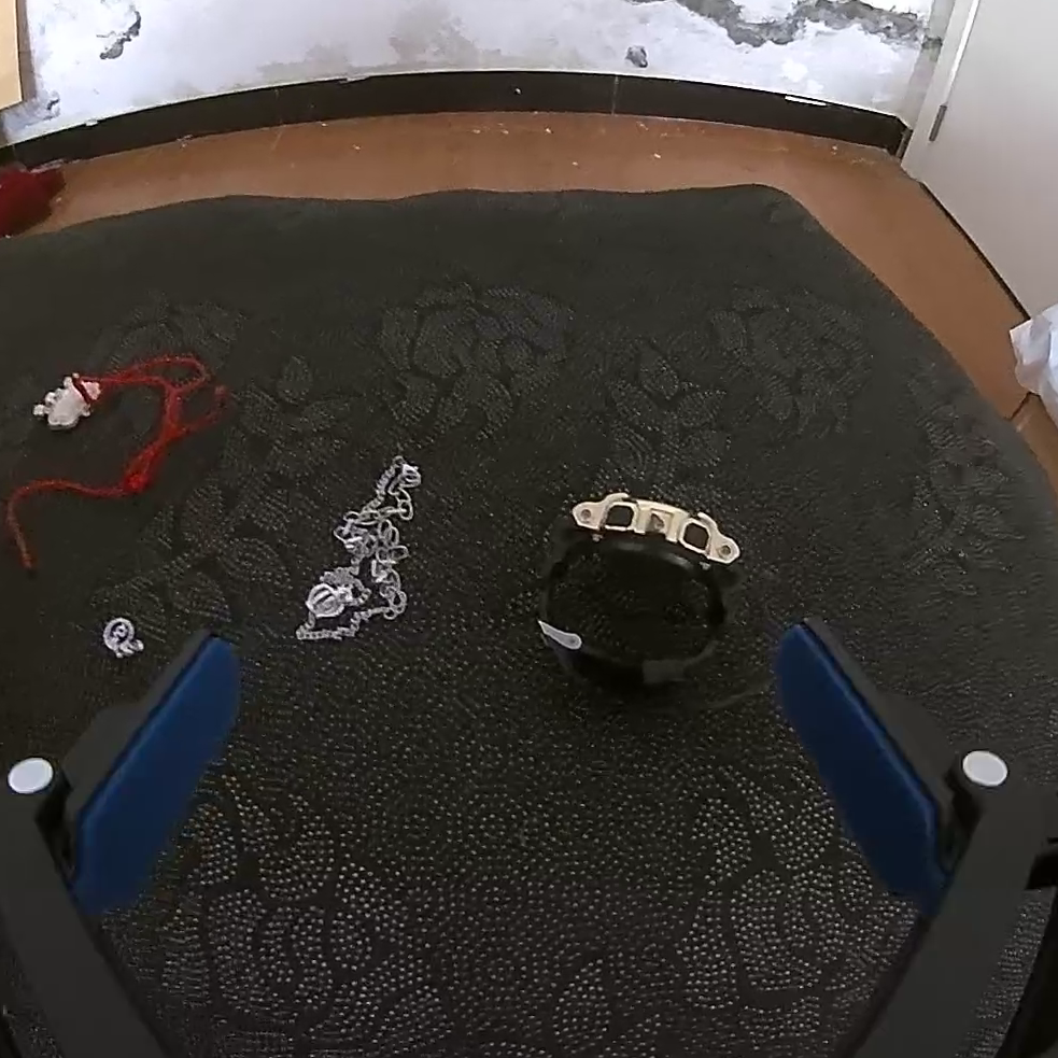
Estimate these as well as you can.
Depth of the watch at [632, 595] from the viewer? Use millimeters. 207mm
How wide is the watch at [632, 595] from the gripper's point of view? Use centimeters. 6.1cm
